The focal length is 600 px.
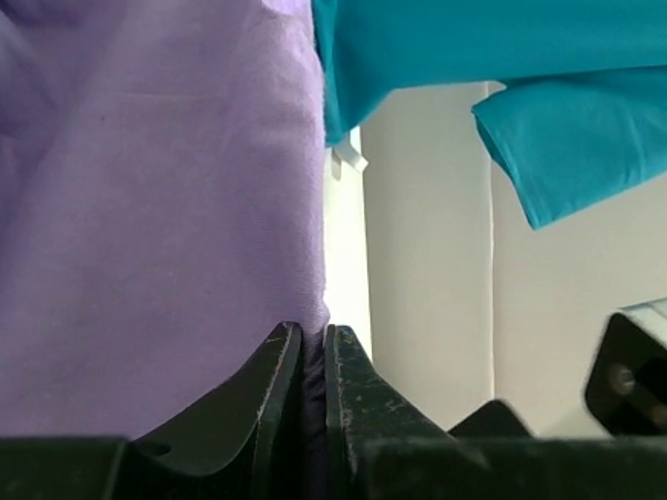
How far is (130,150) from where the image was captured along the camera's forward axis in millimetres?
197

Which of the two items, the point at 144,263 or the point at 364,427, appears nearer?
the point at 364,427

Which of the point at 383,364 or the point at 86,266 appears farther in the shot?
the point at 383,364

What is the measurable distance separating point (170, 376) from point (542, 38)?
1.427 ft

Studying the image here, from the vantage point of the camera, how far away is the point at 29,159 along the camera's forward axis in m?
0.226

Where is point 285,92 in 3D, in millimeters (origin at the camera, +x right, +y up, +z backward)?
(-13, 43, -166)

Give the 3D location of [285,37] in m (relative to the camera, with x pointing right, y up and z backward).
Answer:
(-0.014, 0.061, -0.174)

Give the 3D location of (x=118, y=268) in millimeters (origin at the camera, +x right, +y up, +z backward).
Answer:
(-68, -6, -190)

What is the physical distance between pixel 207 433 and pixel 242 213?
3.74 inches

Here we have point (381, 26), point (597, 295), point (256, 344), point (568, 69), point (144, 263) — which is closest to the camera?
point (256, 344)

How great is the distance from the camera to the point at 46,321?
18.8 centimetres

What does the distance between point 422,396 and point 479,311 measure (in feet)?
0.446

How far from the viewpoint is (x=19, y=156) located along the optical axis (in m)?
0.226

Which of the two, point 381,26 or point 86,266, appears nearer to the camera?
point 86,266

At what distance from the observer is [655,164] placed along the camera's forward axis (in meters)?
0.467

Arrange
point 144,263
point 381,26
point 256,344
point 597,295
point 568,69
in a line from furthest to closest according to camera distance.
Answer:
point 597,295 > point 381,26 > point 568,69 > point 144,263 > point 256,344

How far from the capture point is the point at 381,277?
30.52 inches

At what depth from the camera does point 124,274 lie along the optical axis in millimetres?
189

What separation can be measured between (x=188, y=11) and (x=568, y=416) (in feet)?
2.214

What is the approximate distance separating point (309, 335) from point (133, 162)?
0.314ft

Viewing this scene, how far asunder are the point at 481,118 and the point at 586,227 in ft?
0.875

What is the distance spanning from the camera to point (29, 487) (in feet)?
0.105

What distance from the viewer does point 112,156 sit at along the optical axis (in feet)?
0.651
